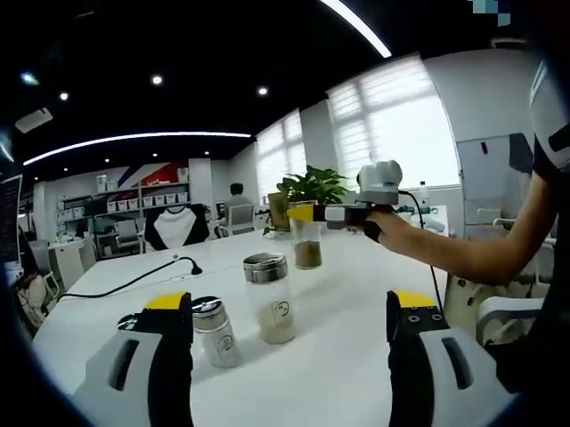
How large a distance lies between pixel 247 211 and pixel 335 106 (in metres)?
2.11

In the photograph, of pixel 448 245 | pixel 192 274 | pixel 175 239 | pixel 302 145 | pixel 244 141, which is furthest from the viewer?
pixel 244 141

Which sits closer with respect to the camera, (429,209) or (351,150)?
(429,209)

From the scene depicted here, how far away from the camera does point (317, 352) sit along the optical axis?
183 mm

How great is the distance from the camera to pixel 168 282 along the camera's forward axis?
0.43 m

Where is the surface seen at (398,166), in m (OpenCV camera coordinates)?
(0.175, -0.073, 0.262)

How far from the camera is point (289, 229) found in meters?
1.14

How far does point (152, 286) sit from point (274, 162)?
3.70m

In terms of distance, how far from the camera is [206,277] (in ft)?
1.58

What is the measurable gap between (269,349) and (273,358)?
2.1 centimetres

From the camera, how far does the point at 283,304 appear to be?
0.683ft

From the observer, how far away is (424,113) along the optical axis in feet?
5.12

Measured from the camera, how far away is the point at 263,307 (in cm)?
20.3

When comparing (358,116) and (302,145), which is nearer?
(358,116)

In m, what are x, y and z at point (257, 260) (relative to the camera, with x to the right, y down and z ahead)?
(-0.041, 0.059, 0.223)

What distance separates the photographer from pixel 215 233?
9.552 feet

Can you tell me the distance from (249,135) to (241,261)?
3.88m

